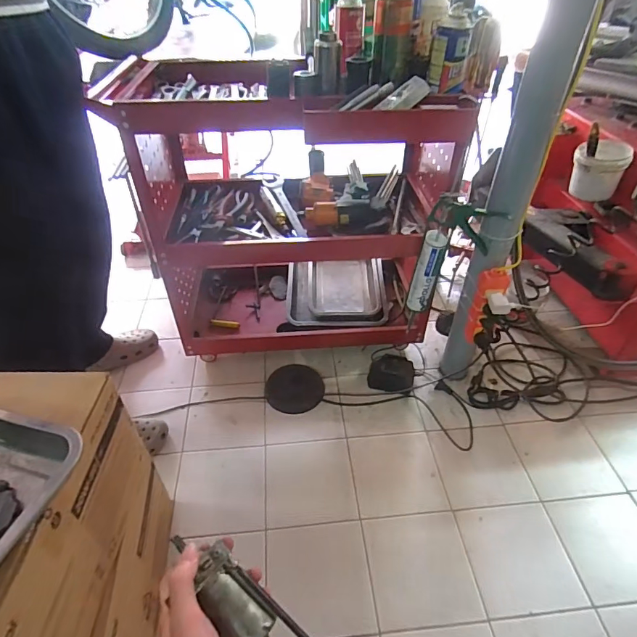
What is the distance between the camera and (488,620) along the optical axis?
29.87 inches

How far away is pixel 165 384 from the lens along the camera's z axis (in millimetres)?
1162

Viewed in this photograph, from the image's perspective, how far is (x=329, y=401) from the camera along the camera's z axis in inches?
44.12

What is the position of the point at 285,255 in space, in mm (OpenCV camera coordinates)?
(-101, -194, 1310)

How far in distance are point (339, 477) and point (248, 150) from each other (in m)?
1.612

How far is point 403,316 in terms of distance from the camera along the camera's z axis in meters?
1.252

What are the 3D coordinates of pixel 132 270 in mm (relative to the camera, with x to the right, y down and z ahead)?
(-636, -162, 1465)

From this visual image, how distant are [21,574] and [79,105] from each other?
0.689 meters

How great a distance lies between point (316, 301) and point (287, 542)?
0.642 meters

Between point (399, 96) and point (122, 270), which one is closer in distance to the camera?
point (399, 96)

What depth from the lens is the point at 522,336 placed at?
1.256 metres

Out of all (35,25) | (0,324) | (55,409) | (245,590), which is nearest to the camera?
(245,590)

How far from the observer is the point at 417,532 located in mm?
858

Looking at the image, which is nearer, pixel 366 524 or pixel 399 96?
pixel 399 96

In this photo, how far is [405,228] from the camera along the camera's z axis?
1057 millimetres

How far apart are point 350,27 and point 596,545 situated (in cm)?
115.9

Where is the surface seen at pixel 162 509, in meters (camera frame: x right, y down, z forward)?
(-0.307, 0.376, 0.843)

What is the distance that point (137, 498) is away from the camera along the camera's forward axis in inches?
27.82

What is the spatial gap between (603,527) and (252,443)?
0.764m

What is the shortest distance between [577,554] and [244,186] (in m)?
1.130

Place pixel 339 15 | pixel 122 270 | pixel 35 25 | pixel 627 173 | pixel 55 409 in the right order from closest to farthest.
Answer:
pixel 55 409
pixel 35 25
pixel 339 15
pixel 627 173
pixel 122 270

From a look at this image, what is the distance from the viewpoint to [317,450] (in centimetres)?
101.7

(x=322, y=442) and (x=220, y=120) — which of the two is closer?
(x=220, y=120)
